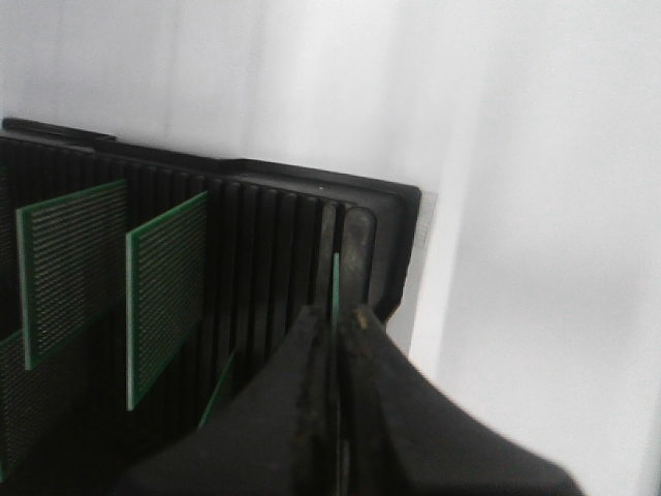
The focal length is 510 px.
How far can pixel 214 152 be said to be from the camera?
263mm

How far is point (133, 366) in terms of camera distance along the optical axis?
164mm

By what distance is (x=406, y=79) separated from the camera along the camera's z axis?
0.721ft

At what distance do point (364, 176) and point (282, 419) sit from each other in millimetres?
171

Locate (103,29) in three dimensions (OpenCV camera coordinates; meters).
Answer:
(-0.126, -0.109, 0.284)

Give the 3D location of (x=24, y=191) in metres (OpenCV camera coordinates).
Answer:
(-0.163, -0.019, 0.272)

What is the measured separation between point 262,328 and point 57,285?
8.2 cm

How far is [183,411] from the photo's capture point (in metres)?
0.249

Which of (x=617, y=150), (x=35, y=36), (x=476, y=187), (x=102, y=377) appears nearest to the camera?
(x=617, y=150)

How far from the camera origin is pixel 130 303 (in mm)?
157

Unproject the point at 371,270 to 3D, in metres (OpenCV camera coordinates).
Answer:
(0.016, 0.017, 0.198)

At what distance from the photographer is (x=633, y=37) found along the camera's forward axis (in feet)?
0.606

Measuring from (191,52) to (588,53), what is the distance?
184 mm

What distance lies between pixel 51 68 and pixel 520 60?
26.1cm

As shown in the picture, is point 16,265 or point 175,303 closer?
point 175,303

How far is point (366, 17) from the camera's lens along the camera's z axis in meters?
0.225

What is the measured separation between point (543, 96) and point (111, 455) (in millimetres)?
260

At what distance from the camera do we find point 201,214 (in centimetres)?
21.9

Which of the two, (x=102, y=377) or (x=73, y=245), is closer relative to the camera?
(x=73, y=245)

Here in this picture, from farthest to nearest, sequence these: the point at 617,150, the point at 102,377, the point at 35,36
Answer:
the point at 35,36
the point at 102,377
the point at 617,150

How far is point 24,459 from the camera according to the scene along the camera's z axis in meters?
0.225

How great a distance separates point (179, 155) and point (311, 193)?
0.083 meters

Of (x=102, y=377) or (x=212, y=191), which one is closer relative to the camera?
(x=212, y=191)
